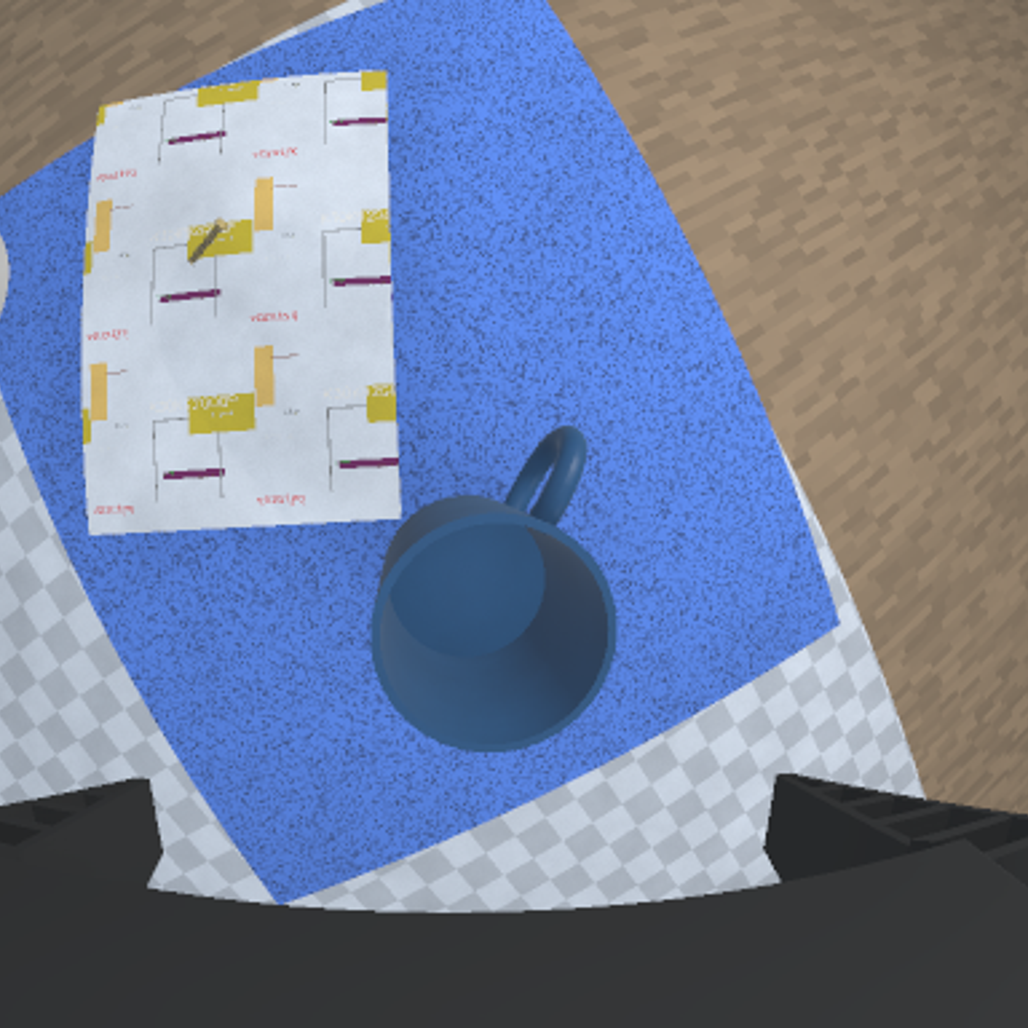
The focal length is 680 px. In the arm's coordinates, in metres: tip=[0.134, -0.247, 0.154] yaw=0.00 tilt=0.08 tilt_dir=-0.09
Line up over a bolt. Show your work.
Bolt: pixel (210, 239)
Where the gripper would land: (425, 595)
Offset right in the picture ≈ -0.091 m
Offset up in the picture ≈ 0.154 m
Picture right, in the arm's axes = (cos(yaw), sin(yaw)) = (cos(0.00), sin(0.00)) = (1.000, 0.000)
Picture up, in the arm's axes = (-sin(yaw), cos(yaw)) = (0.000, 1.000)
Move = offset right × picture right + offset up × picture up = -0.091 × (1.000, 0.000) + 0.154 × (0.000, 1.000) = (-0.091, 0.154) m
Target = tip + move = (0.134, -0.247) + (-0.091, 0.154) = (0.043, -0.093) m
Distance to move = √((-0.091)² + 0.154²) = 0.179 m
Lined up to begin with (within 0.02 m)? 0.179 ≥ 0.02, so no
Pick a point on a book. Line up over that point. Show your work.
Book: pixel (255, 319)
Where the gripper would land: (425, 595)
Offset right in the picture ≈ -0.071 m
Offset up in the picture ≈ 0.119 m
Picture right, in the arm's axes = (cos(yaw), sin(yaw)) = (cos(0.00), sin(0.00)) = (1.000, 0.000)
Picture up, in the arm's axes = (-sin(yaw), cos(yaw)) = (0.000, 1.000)
Move = offset right × picture right + offset up × picture up = -0.071 × (1.000, 0.000) + 0.119 × (0.000, 1.000) = (-0.071, 0.119) m
Target = tip + move = (0.134, -0.247) + (-0.071, 0.119) = (0.063, -0.128) m
Distance to move = √((-0.071)² + 0.119²) = 0.139 m
Lined up to begin with (within 0.02 m)? 0.139 ≥ 0.02, so no
